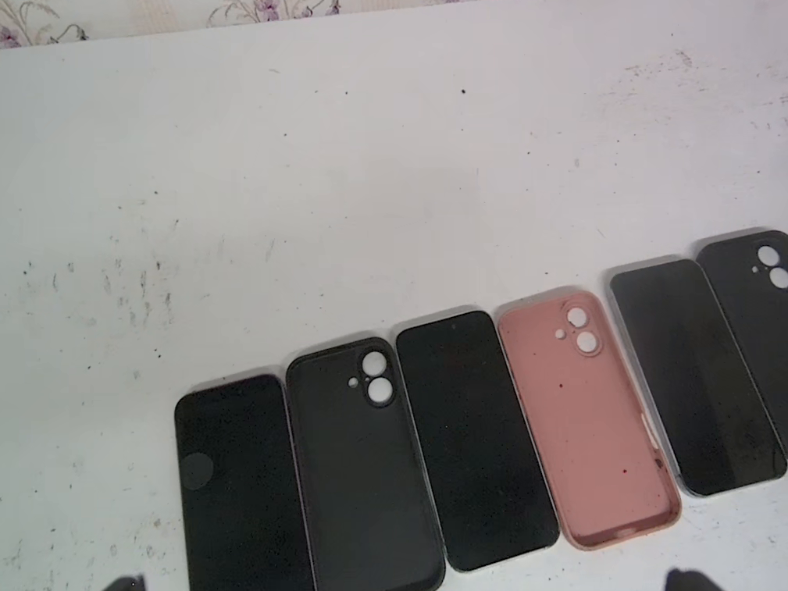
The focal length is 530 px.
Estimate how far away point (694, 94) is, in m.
0.459
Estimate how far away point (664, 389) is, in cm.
35.3
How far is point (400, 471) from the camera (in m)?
0.329
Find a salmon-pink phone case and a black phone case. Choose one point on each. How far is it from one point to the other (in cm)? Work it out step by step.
Salmon-pink phone case: pixel (603, 459), depth ≈ 33.7 cm
Black phone case: pixel (374, 531), depth ≈ 31.5 cm
Offset across the image ≈ 14.9 cm
Depth offset = 33.7 − 31.5 = 2.2 cm
Straight-line distance = √(offset across the image² + depth offset²) = √(14.9² + 2.2²) = 15.1 cm
